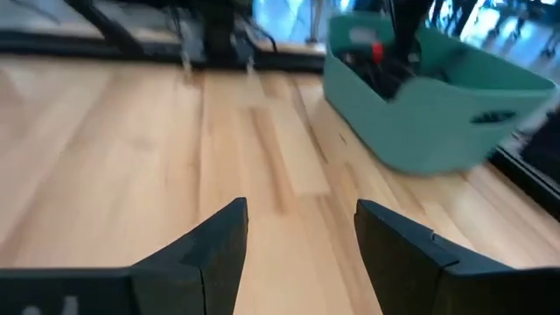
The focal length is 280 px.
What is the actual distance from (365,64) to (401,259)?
36.2cm

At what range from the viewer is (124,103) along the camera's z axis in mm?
365

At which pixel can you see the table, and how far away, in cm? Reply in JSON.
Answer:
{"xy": [301, 232], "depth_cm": 25.0}

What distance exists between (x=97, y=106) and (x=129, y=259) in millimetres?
231

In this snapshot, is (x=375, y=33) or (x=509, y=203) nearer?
(x=509, y=203)

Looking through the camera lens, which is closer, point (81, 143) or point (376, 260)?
point (376, 260)

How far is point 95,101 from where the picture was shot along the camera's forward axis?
0.359m

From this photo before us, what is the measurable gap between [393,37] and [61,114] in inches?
18.68

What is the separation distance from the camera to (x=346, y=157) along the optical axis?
345mm

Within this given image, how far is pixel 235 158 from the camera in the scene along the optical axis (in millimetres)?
314

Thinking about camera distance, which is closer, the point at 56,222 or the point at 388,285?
the point at 388,285

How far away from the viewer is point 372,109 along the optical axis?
1.101 feet

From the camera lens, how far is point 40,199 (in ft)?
0.781

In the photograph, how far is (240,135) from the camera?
1.141ft

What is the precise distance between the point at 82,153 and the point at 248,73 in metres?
0.288

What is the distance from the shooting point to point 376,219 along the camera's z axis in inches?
3.46

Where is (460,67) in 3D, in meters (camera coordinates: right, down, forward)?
(0.257, -0.129, 0.398)

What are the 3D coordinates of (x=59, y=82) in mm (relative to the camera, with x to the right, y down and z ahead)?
(-295, -104, 382)
